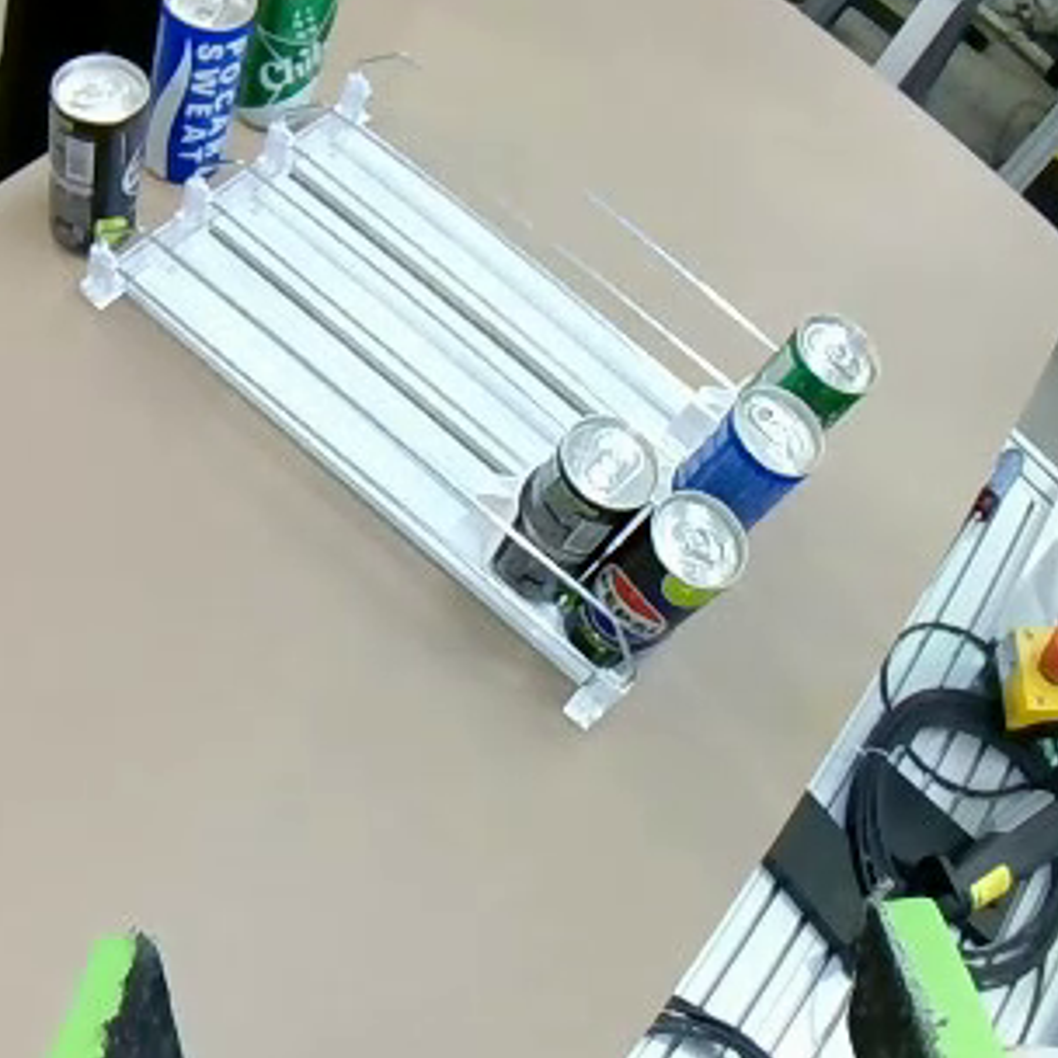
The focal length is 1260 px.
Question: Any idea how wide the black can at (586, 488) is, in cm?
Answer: 5.1 cm

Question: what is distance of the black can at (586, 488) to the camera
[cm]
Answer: 58.3 cm

